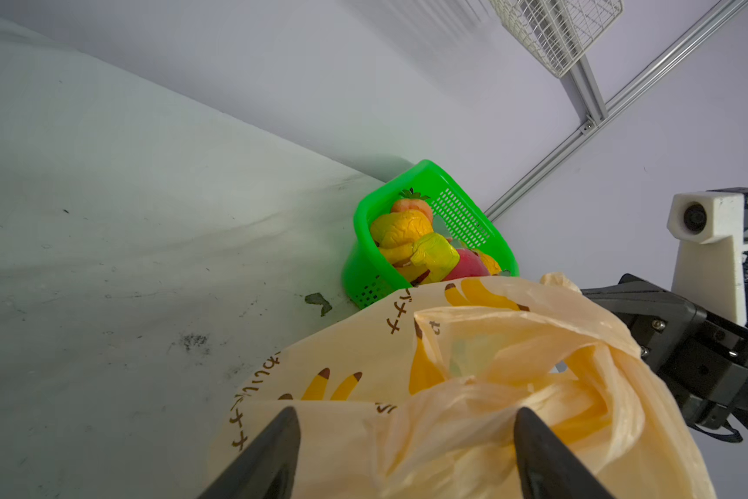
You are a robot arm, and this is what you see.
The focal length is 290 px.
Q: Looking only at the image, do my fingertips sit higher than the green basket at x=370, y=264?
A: no
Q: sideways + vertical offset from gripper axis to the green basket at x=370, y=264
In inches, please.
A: left: 1.5 in; down: 2.2 in
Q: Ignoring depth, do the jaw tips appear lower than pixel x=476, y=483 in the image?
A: no
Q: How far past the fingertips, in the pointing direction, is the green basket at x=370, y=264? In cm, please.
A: 21.4 cm
